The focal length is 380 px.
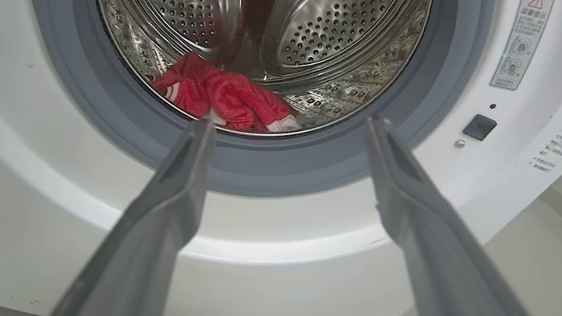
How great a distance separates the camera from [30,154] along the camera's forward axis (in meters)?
0.36

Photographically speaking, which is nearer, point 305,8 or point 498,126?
point 498,126

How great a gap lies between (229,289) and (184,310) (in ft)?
0.24

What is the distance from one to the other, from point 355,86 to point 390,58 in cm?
7.8

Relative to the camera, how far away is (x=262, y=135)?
450mm

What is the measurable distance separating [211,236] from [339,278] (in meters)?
0.15

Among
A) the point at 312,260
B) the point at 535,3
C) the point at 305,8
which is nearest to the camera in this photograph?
the point at 535,3

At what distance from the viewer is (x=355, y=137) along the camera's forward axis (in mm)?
392

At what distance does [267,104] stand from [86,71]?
231mm

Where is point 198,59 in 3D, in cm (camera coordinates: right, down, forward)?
(-15.1, -17.9, 69.0)

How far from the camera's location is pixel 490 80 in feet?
1.01

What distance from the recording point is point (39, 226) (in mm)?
396

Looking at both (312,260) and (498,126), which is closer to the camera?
(498,126)

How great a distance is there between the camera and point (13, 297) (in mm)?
485

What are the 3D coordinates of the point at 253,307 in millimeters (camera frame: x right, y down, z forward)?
(-32, 179, 493)

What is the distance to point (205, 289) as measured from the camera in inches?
18.29

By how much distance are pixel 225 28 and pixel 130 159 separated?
1.256 feet

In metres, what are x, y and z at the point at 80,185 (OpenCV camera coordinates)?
(-0.194, 0.026, 0.385)

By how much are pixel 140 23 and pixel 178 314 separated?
0.46m

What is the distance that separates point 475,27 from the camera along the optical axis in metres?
0.28

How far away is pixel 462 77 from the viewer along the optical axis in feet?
1.00

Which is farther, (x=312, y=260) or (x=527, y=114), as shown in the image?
(x=312, y=260)

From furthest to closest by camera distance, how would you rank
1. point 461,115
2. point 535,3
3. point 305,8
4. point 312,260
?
1. point 305,8
2. point 312,260
3. point 461,115
4. point 535,3
